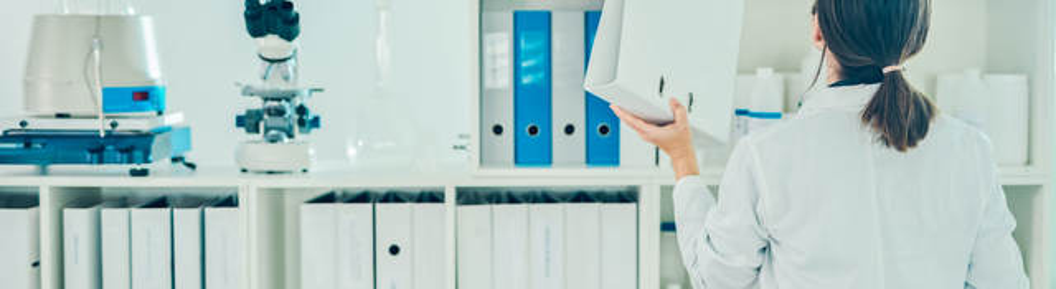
**Question:** Depth of the white folder @ (568, 88) from the viewer? Use m. Roughly is fine. Digits only.
**Answer:** 2.5

**Question:** what is distance of point (212, 73) to the camera
Use m. Roughly is fine. Digits only.
**Answer:** 2.9

**Question:** Guess how far point (515, 217) is from the lens. Use m. Roughly is fine. Digits only.
**Answer:** 2.5

**Question:** Work out which of point (829, 213) and point (962, 15) is closer to the camera.
**Answer:** point (829, 213)

